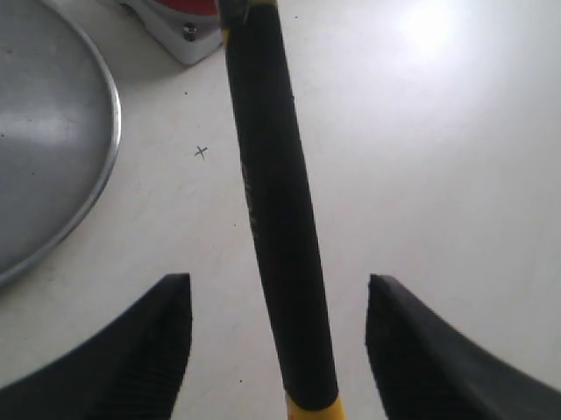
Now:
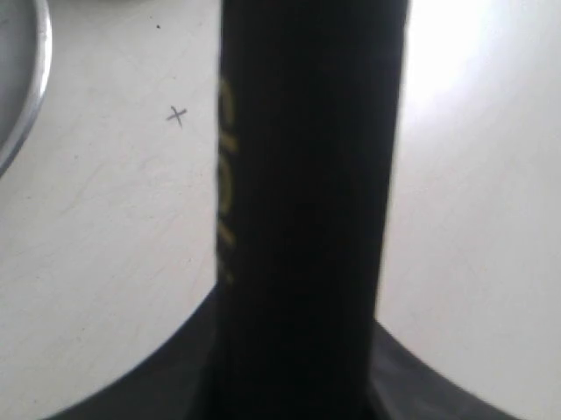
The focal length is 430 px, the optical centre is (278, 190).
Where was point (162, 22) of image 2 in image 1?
[188, 89]
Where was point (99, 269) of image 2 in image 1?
[157, 252]
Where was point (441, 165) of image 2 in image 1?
[404, 170]
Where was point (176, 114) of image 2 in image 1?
[200, 151]
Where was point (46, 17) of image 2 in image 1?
[117, 101]
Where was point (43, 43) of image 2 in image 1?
[116, 116]
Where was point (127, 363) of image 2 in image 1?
hidden
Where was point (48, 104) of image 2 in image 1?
[121, 152]
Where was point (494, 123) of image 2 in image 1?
[453, 134]
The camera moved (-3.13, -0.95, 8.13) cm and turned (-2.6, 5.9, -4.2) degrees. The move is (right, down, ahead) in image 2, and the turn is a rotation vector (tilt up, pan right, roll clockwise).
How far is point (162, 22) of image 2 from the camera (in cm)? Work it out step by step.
In image 1: (188, 89)
Lens distortion: small
Without the rotation = (188, 89) rotated by (2.6, -5.9, 4.2) degrees = (148, 57)
Shift in y = 57 - 22 = 35 px
Pixels from centre = 57 - 190 = -133 px
Depth = (focal length * move down - pixels from centre * move ahead) / shift = (430 * (-0.95) - (-133) * 8.13) / 35 = (-408.5 - (-1081.29)) / 35 = 672.79 / 35 = 19.2 cm
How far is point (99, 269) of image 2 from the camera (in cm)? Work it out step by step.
In image 1: (157, 252)
Lens distortion: small
Without the rotation = (157, 252) rotated by (2.6, -5.9, 4.2) degrees = (105, 223)
Shift in y = 223 - 269 = -46 px
Pixels from centre = 223 - 190 = 33 px
Depth = (focal length * move down - pixels from centre * move ahead) / shift = (430 * (-0.95) - 33 * 8.13) / (-46) = (-408.5 - 268.29) / (-46) = -676.79 / (-46) = 14.7 cm
